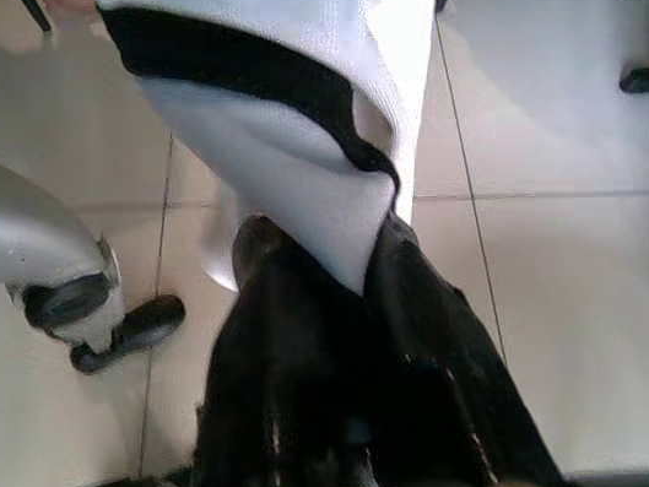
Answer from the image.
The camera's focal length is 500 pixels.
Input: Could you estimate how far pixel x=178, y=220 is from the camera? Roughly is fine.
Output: I'd estimate 34 inches.
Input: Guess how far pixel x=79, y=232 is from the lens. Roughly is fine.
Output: The depth is 17 inches.
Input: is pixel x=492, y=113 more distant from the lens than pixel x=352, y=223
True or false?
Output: true
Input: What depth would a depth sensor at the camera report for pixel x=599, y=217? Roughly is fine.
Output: Around 35 inches.
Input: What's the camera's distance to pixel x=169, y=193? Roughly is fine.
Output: About 35 inches from the camera.
